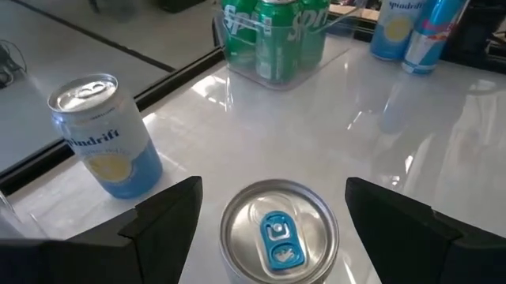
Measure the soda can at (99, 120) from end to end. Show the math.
Actual size ≈ 12.6 cm
Edge pixels: (70, 82), (151, 187)
Apparent size = √((151 − 70)² + (187 − 82)²) = 133 px
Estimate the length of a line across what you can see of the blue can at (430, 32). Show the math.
Actual size ≈ 5.0 cm
Edge pixels: (415, 25), (445, 40)
Apparent size = √((445 − 415)² + (40 − 25)²) = 34 px
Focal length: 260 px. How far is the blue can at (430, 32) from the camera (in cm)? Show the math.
Distance = focal length × actual size ÷ apparent size = 260 × 5.0 ÷ 34 = 38.2 cm
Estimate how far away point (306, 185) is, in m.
0.286
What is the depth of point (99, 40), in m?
2.775
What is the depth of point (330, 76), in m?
0.435
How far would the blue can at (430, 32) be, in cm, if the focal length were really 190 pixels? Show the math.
Distance = focal length × actual size ÷ apparent size = 190 × 5.0 ÷ 34 = 27.9 cm
